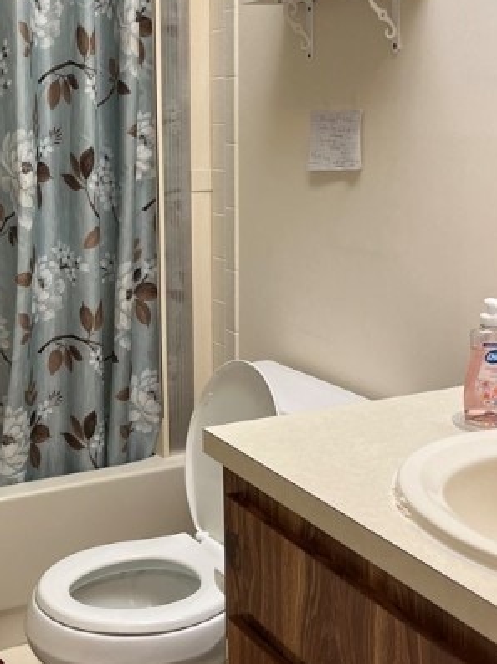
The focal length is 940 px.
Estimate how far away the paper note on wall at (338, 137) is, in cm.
198.2
